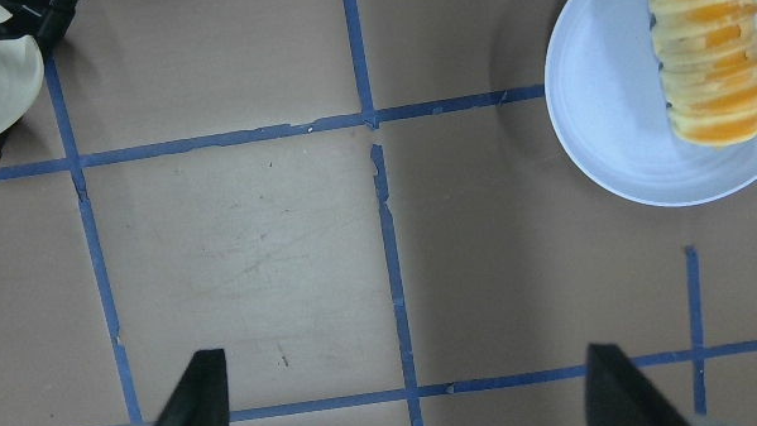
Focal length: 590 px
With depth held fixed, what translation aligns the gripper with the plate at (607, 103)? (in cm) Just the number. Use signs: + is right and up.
(17.7, 6.0)
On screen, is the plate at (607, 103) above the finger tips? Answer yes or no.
yes
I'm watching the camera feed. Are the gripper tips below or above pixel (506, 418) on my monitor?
above
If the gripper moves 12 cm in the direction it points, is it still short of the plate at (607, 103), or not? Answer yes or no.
yes
